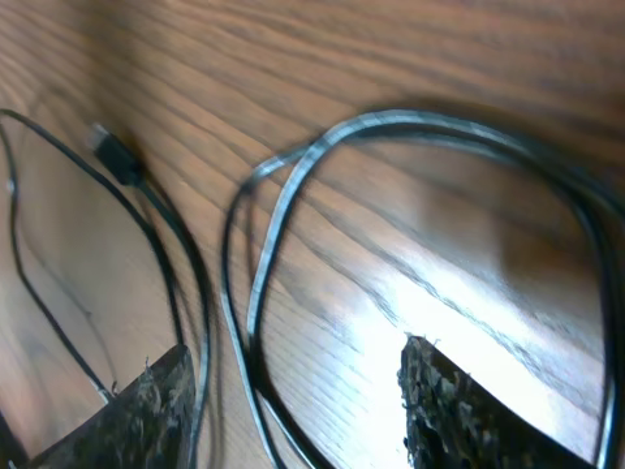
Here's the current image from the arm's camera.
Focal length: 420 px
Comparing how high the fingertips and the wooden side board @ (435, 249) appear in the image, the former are lower.
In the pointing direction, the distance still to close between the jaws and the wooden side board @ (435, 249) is 3.7 centimetres.
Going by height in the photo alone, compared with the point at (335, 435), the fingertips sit higher.
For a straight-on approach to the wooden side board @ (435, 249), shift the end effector 4.2 centimetres right and 1.6 centimetres up.
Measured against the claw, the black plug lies left.
